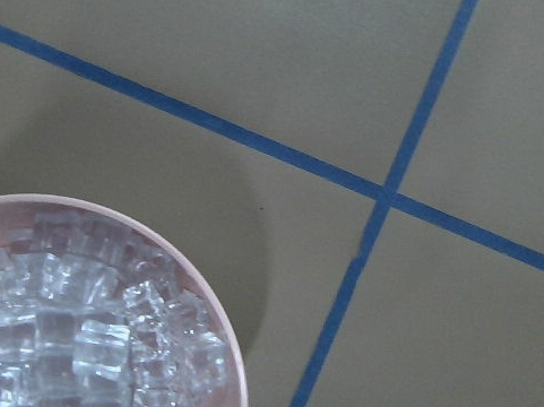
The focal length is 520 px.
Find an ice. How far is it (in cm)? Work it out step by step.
Position in the image: (102, 344)
Opposite edges: (75, 345), (127, 354)
Apparent size = sqrt((127 - 75)^2 + (354 - 345)^2) = 53 px
Actual size: about 2.8 cm
Distance from the camera = focal length * actual size / apparent size = 520 * 2.8 / 53 = 27.5 cm
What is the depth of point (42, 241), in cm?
28.2
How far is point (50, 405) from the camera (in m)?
0.28
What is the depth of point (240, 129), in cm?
33.6
